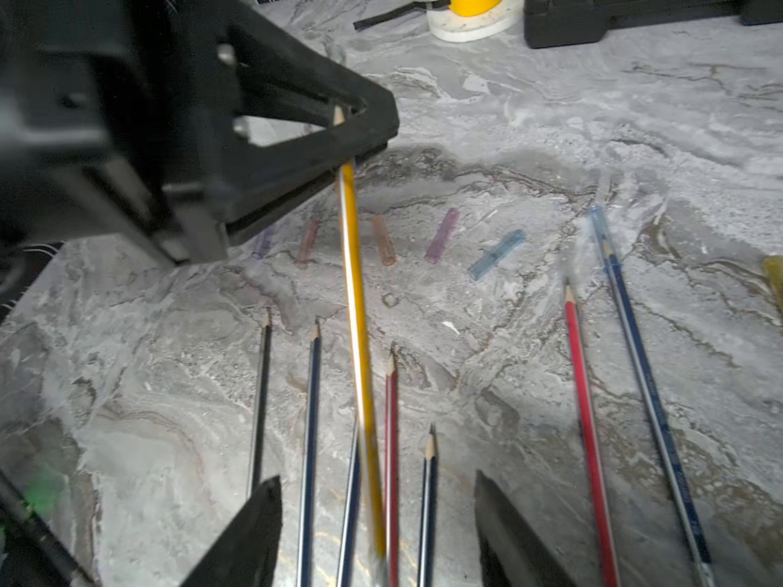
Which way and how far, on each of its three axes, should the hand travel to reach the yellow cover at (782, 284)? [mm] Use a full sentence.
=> The displacement from the fingertips to the yellow cover at (782, 284) in the end-effector frame is 223 millimeters right, 10 millimeters up and 117 millimeters forward.
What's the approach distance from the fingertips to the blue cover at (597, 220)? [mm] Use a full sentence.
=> Measured along the approach axis, the fingertips are short of the blue cover at (597, 220) by 180 millimeters.
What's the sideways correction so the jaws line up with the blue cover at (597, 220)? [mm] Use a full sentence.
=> Centering the tool tip on the blue cover at (597, 220) calls for a sideways translation of 150 millimeters right.
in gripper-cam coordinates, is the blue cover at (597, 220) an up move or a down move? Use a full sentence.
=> To line up on the blue cover at (597, 220), the camera view shows the gripper should go up.
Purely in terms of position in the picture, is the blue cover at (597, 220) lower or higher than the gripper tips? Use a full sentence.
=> The blue cover at (597, 220) is higher in the picture.
